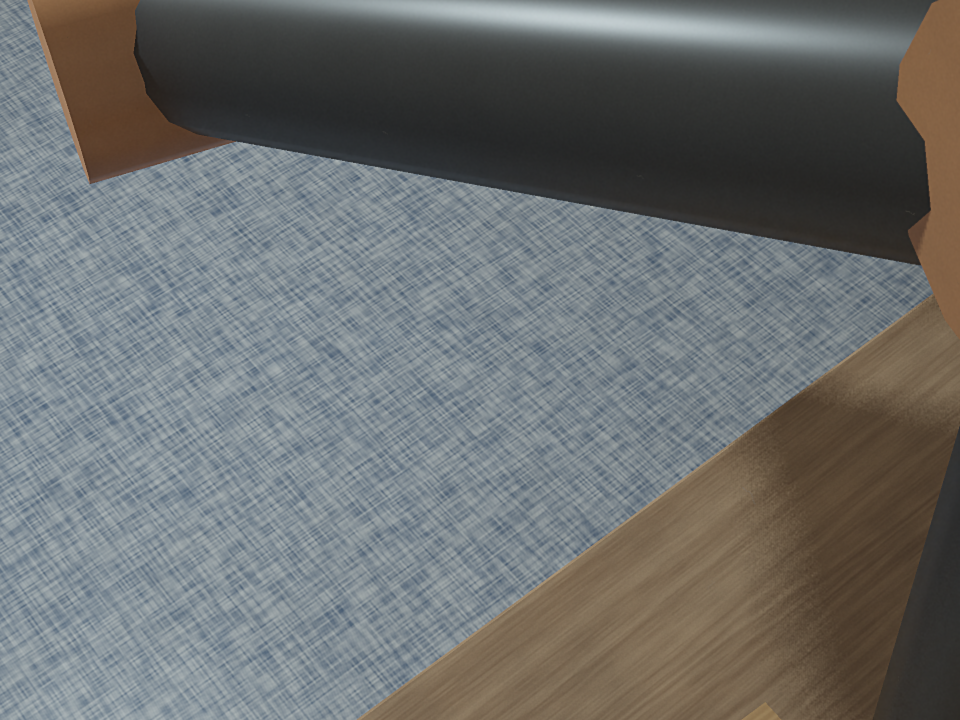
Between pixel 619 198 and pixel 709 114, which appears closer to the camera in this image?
pixel 709 114

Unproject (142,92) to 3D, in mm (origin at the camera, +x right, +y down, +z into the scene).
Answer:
(-111, -88, 522)

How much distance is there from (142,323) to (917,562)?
4.157 feet

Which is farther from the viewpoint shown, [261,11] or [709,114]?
[261,11]

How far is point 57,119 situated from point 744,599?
154.5 cm

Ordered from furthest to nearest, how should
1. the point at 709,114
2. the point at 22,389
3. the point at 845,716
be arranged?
the point at 22,389 → the point at 845,716 → the point at 709,114

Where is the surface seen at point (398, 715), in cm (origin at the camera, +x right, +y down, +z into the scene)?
(-3.4, 15.0, 66.6)

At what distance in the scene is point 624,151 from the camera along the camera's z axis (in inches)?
13.83

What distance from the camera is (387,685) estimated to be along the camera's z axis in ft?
5.054

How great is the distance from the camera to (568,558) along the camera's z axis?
162.4 centimetres

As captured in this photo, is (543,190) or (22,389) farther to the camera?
(22,389)

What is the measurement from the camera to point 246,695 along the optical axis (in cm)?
153.7

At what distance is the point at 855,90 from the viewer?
299mm

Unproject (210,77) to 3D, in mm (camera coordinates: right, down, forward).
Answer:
(-83, -86, 484)

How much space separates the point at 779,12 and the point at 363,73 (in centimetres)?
13.6

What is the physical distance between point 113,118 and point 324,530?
3.791 ft

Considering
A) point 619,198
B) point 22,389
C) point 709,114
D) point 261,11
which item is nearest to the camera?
point 709,114

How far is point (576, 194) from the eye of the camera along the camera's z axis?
0.383 m

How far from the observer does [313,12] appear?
0.441 metres

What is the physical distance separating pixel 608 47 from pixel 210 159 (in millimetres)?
1685

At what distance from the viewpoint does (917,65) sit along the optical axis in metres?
0.281

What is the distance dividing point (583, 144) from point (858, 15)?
0.254ft

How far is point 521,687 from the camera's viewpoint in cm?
67.3
